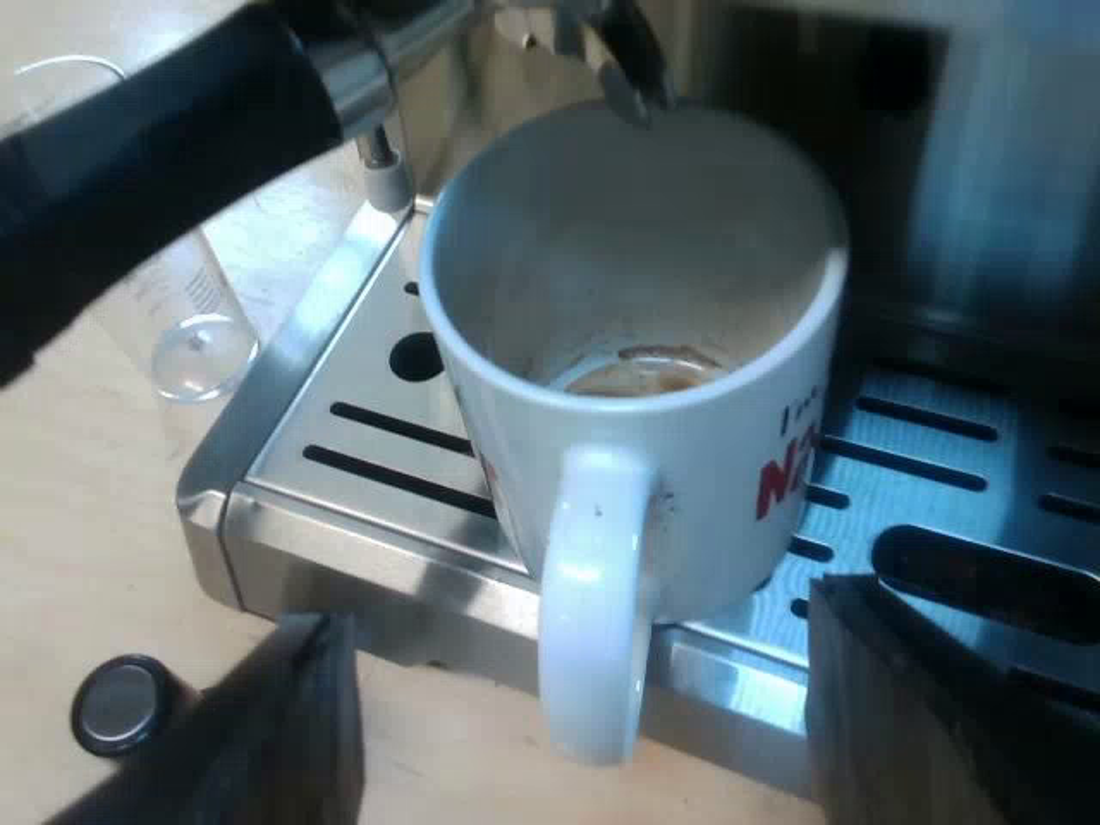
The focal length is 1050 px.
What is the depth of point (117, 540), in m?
0.347
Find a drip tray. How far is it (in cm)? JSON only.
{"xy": [334, 494], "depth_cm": 28.0}
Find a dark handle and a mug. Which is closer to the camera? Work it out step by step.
Dark handle: at (105, 181), depth ≈ 15.2 cm
Mug: at (631, 284), depth ≈ 24.8 cm
Depths: 15.2 < 24.8
Closer to the camera: dark handle
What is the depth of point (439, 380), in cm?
29.8
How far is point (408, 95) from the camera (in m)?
0.289
